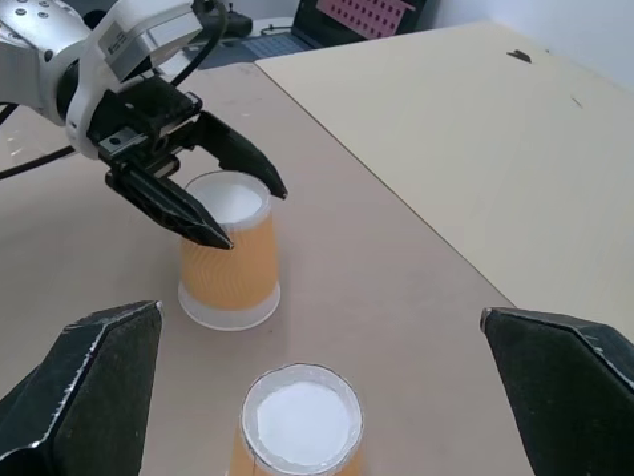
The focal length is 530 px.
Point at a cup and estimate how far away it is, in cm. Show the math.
Location: (230, 293)
Endpoints: (229, 170), (229, 330)
Span in the image = 330 - 170 = 160 px
True span ≈ 10.5 cm
Distance = focal length × true span / span in the image = 530 × 10.5 / 160 = 34.8 cm
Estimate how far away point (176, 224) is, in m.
0.296
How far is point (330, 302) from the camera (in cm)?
38.2
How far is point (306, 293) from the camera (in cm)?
38.6
